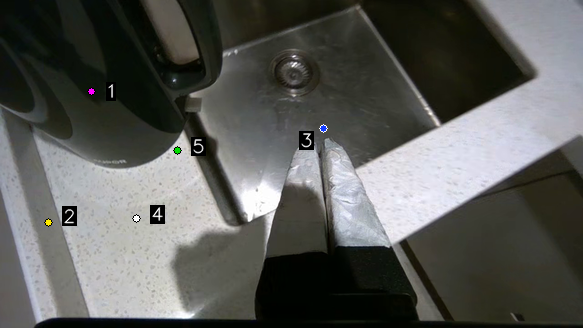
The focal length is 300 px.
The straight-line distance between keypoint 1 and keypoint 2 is seven inches.
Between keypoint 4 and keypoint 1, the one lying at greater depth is keypoint 4.
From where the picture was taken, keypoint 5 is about fourteen inches away.
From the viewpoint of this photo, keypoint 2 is twelve inches away.
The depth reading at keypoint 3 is twenty-five inches.
